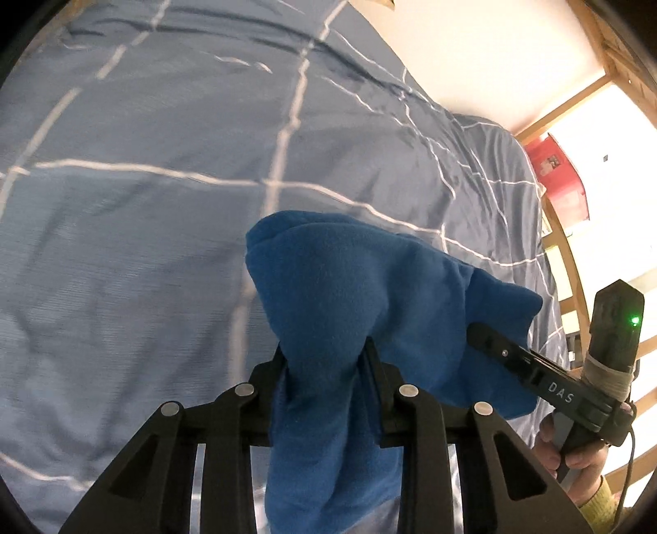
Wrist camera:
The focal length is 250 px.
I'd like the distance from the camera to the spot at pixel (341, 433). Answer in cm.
11.1
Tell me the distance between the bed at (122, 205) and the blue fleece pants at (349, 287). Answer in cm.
20.7
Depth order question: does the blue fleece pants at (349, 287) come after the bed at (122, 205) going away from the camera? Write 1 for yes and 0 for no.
0
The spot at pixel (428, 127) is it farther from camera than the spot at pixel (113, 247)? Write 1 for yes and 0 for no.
1
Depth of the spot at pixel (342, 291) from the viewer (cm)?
12.1
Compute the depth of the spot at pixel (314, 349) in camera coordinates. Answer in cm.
11.2
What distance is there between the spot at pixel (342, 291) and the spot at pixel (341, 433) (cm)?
7.4
